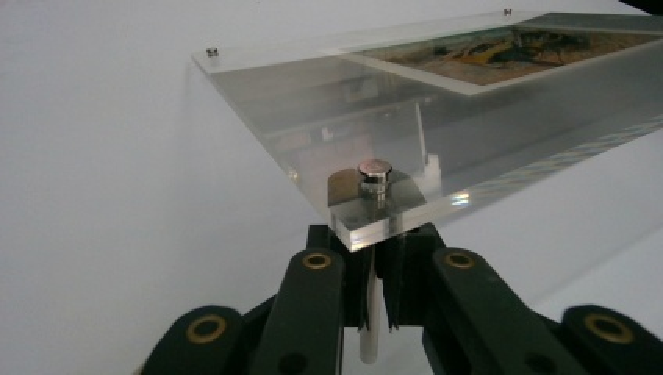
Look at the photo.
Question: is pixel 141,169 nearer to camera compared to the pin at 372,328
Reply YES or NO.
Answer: NO

